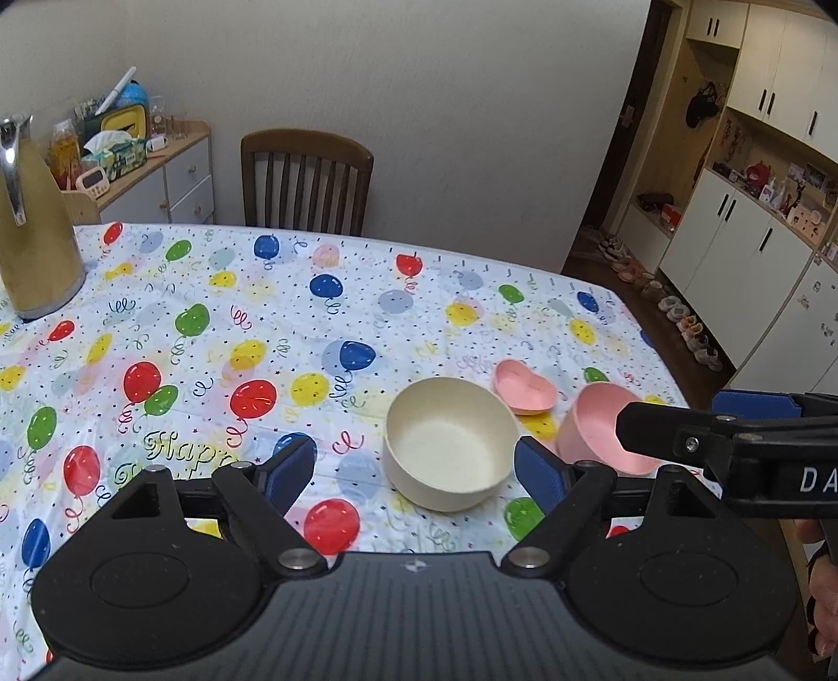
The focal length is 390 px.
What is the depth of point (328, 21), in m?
0.801
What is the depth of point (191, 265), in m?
0.486
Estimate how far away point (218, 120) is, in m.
0.968
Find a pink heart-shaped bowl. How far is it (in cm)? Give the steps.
Position in the image: (528, 393)
Endpoints: (494, 371), (549, 409)
Span in pixels = sqrt((549 - 494)^2 + (409 - 371)^2) = 67 px
Actual span: about 7.4 cm
Depth = focal length * actual span / span in pixels = 390 * 7.4 / 67 = 43.1 cm
